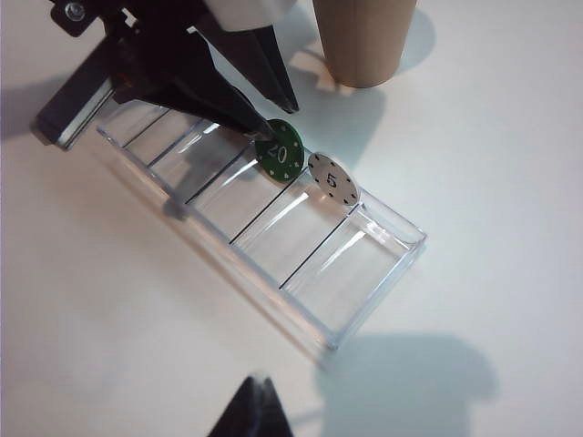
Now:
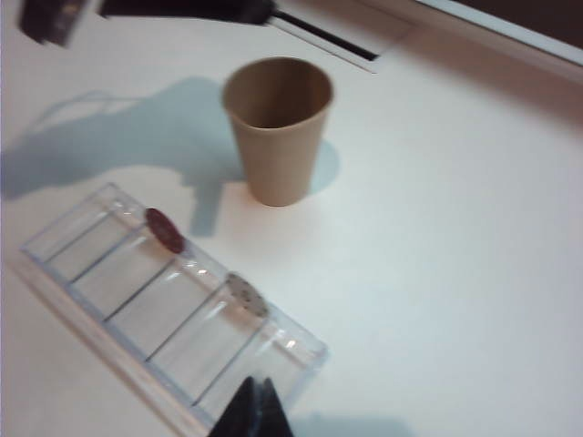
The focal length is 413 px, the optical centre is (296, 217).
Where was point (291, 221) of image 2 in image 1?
[381, 104]
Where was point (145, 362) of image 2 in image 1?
[227, 245]
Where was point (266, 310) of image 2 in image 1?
[354, 196]
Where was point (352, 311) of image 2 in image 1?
[453, 202]
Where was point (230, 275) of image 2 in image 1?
[313, 157]
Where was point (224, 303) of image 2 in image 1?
[306, 193]
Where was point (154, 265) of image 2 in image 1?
[232, 149]
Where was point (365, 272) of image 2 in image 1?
[469, 160]
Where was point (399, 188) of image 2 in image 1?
[513, 63]
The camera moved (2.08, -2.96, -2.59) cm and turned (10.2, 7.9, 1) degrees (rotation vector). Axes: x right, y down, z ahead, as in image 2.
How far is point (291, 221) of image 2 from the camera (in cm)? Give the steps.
Same point in image 1: (381, 104)
Lens distortion: small
Without the rotation = (381, 104) rotated by (-10.2, -7.9, -1) degrees = (320, 181)
Shift in y = 181 - 221 = -40 px
Pixels from centre = 181 - 217 = -36 px
Depth = (focal length × move down - pixels from centre × move ahead) / shift = (413 × (-2.96) - (-36) × (-2.59)) / (-40) = (-1222.48 - 93.24) / (-40) = -1315.72 / (-40) = 32.9 cm
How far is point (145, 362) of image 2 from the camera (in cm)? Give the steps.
Same point in image 1: (227, 245)
Lens distortion: small
Without the rotation = (227, 245) rotated by (-10.2, -7.9, -1) degrees = (165, 325)
Shift in y = 325 - 362 = -37 px
Pixels from centre = 325 - 217 = 108 px
Depth = (focal length × move down - pixels from centre × move ahead) / shift = (413 × (-2.96) - 108 × (-2.59)) / (-37) = (-1222.48 - (-279.72)) / (-37) = -942.76 / (-37) = 25.5 cm
